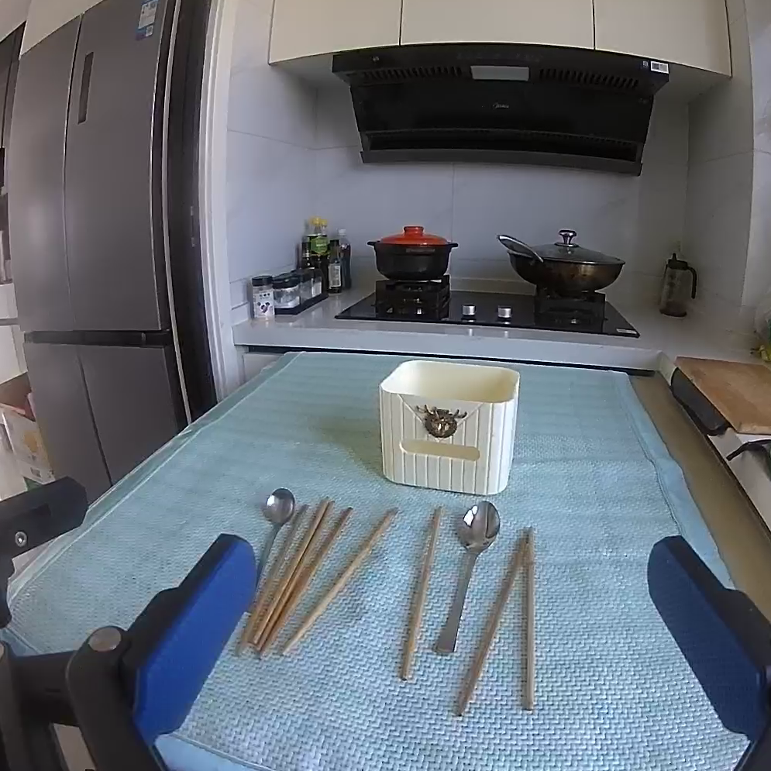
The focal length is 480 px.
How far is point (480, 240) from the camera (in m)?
1.502
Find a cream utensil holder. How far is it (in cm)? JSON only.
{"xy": [446, 417], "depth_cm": 54.4}
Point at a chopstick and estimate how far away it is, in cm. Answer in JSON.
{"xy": [425, 568], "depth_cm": 44.4}
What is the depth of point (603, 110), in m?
1.134
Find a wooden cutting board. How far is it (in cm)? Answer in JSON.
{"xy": [752, 396], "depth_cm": 67.9}
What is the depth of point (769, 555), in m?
0.443
